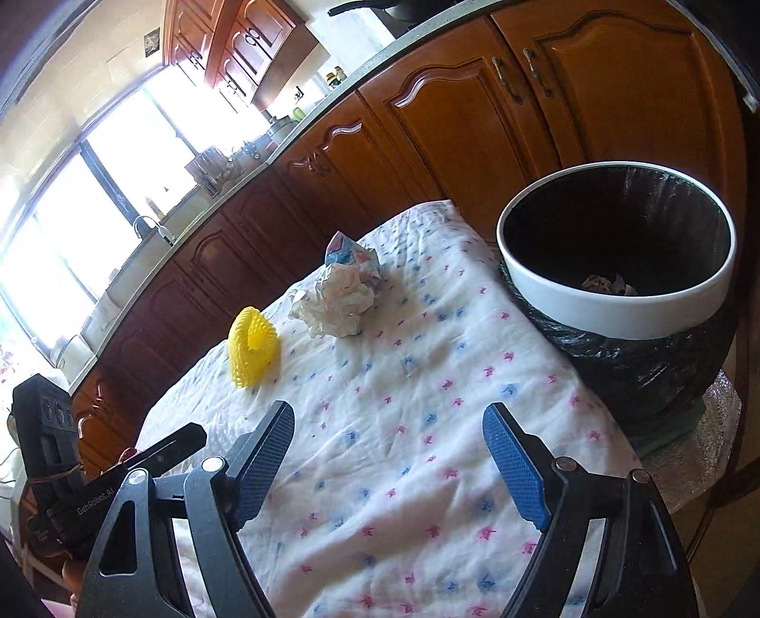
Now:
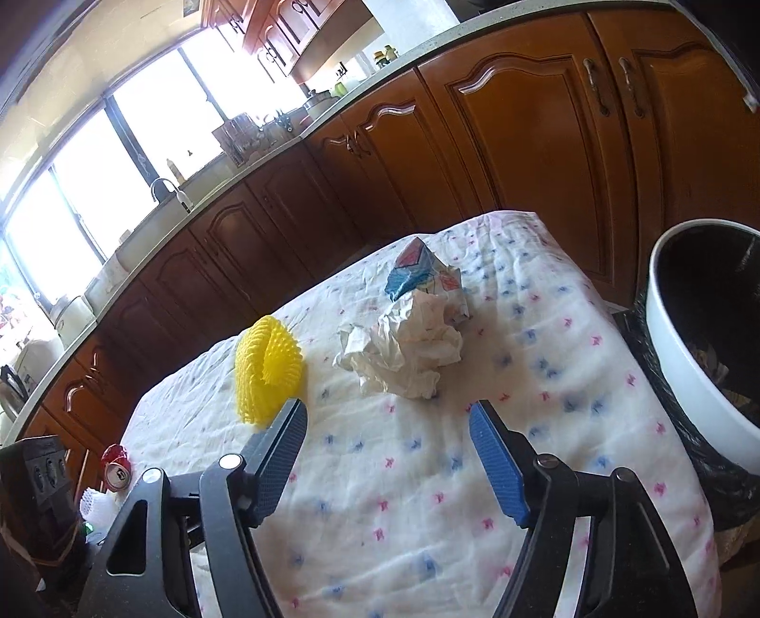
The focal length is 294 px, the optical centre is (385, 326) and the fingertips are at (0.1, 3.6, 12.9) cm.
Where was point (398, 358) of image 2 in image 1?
[322, 302]
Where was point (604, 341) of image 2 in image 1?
[466, 272]
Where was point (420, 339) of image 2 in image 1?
[341, 293]
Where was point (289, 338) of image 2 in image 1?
[265, 320]
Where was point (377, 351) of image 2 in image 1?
[308, 298]
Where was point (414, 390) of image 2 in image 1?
[343, 330]
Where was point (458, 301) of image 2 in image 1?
[369, 268]
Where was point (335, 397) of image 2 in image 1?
[299, 352]
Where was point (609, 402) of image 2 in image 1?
[467, 308]
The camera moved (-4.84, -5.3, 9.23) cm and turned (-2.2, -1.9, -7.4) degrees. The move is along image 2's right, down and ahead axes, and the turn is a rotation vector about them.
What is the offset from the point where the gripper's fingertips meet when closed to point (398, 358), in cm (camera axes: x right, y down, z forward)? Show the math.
Same point in image 1: (322, 302)
Lens distortion: small
Corrected for the turn = (322, 302) rotated by (2.2, 1.9, 7.4) degrees = (336, 284)
Parallax in y = 284 - 358 = -74 px
Pixels from centre = 284 - 326 = -42 px
Depth = (focal length * move down - pixels from centre * move ahead) / parallax = (294 * (-5.3) - (-42) * 9.23) / (-74) = (-1558.2 - (-387.66)) / (-74) = -1170.54 / (-74) = 15.8 cm
Right of the camera = (x - centre x) * depth / focal length = (398 - 385) * 15.8 / 294 = 0.7 cm
Down from the camera = (y - centre y) * depth / focal length = (358 - 326) * 15.8 / 294 = 1.7 cm
From the fingertips = (right, down, depth) - fingertips = (0.7, 1.7, 15.8) - (0.1, 3.6, 12.9) = (0.6, -1.9, 2.9) cm
Would the fingertips close on that exact spot? no
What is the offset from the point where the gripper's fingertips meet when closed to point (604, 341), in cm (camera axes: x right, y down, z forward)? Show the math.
Same point in image 1: (466, 272)
Lens distortion: too large to triangulate
Estimated depth ≈ 13.9 cm
Right of the camera ≈ 13.1 cm
Down from the camera ≈ 0.9 cm
From the fingertips = (right, down, depth) - fingertips = (13.1, 0.9, 13.9) - (0.1, 3.6, 12.9) = (13.0, -2.7, 1.0) cm
Would the fingertips close on that exact spot? no
